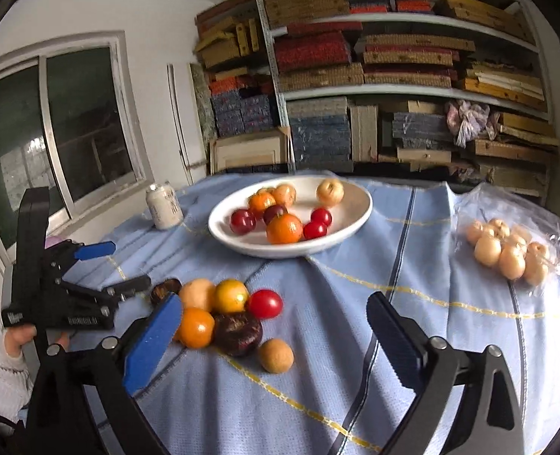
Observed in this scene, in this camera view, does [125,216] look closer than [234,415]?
No

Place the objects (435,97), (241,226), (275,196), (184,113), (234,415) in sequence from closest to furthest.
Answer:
(234,415), (241,226), (275,196), (435,97), (184,113)

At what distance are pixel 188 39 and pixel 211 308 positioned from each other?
6.760ft

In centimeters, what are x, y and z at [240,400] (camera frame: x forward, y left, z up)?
(13.9, 2.9, -13.2)

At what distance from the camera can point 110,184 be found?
116.3cm

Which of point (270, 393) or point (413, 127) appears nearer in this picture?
point (270, 393)

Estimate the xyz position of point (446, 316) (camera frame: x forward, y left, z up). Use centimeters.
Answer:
(16.7, -16.0, -8.5)

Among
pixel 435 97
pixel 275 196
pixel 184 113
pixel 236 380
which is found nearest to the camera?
pixel 236 380

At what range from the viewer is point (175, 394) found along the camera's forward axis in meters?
0.14

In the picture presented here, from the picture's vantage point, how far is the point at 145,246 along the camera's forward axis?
1.254ft

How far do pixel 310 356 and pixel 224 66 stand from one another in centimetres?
198.4

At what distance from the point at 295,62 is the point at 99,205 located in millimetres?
1441

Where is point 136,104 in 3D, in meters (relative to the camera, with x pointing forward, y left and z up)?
(1.130, 0.930, 0.810)

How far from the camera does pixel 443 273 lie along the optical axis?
213mm

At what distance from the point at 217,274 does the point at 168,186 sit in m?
0.24

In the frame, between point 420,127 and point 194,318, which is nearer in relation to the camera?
point 194,318

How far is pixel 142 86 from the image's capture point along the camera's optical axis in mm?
1127

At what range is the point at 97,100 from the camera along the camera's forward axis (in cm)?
95.4

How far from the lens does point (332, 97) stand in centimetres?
124.5

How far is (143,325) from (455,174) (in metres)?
1.53

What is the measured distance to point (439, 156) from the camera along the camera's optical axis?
1077 millimetres

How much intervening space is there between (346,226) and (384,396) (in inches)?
9.34

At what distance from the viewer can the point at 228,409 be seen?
13.0 cm
